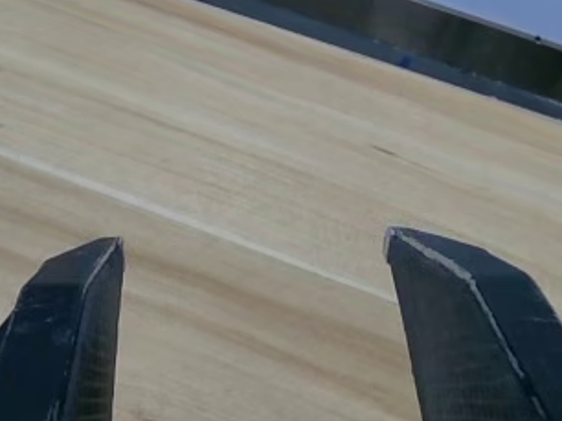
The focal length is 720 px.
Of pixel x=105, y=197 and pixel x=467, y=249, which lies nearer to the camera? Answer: pixel x=467, y=249
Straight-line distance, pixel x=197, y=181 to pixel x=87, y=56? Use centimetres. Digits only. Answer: 6.7
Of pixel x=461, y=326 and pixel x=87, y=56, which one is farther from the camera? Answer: pixel x=87, y=56
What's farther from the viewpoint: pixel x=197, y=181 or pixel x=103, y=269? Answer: pixel x=197, y=181
